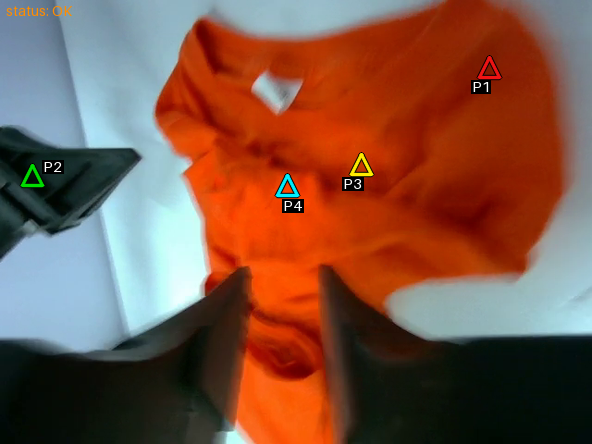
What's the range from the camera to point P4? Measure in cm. approx. 22.9 centimeters
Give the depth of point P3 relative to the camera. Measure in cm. approx. 20.4 centimeters
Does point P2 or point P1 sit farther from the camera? point P2
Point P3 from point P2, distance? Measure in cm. approx. 26.8 centimeters
